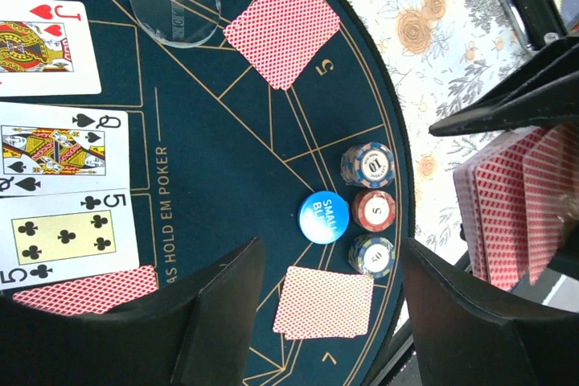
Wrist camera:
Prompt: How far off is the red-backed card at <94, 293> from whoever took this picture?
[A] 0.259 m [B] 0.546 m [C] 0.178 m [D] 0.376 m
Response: [A]

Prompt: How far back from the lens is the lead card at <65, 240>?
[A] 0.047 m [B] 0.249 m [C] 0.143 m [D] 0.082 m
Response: [B]

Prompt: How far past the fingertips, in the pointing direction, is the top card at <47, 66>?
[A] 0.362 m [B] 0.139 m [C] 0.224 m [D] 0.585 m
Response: [B]

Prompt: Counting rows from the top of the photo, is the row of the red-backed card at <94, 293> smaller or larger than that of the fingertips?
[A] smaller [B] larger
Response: [B]

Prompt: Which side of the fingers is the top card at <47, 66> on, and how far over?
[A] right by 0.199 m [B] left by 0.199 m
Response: [B]

